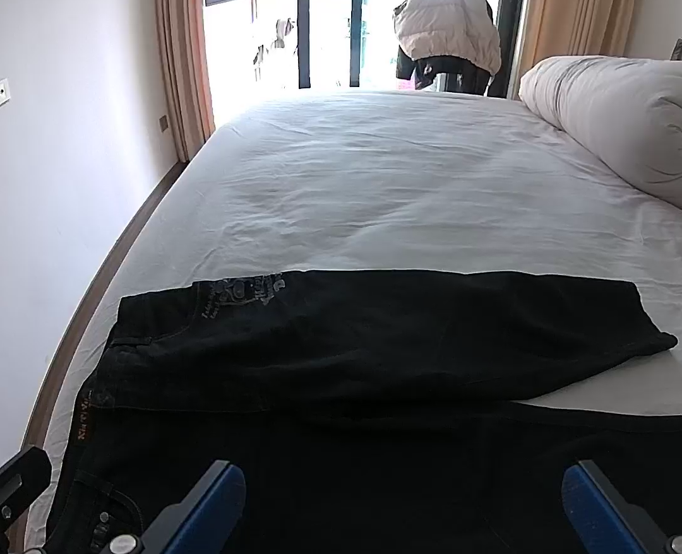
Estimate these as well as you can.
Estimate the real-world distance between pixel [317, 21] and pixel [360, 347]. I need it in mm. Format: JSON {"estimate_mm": 2683}
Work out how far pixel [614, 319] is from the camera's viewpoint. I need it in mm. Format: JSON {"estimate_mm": 496}
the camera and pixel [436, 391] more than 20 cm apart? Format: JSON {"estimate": true}
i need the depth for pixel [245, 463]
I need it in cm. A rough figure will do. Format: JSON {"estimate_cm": 34}
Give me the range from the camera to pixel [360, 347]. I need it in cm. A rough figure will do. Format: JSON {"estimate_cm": 44}
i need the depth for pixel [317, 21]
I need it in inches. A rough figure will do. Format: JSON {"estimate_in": 91}
